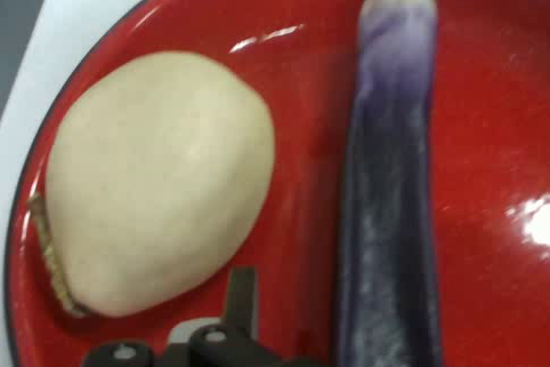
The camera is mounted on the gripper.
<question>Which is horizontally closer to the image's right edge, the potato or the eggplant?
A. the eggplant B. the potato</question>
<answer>A</answer>
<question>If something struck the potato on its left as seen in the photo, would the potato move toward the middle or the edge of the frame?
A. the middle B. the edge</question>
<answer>A</answer>
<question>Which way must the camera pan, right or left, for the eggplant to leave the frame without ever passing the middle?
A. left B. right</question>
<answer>A</answer>
